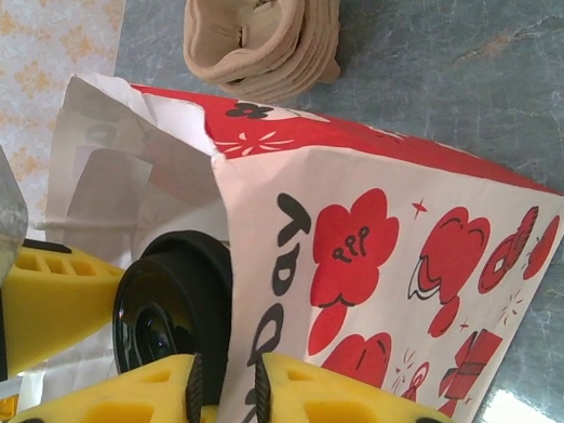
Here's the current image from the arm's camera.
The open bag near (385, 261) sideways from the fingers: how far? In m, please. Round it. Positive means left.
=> -0.05
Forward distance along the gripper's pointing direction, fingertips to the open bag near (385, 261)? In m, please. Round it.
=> 0.05
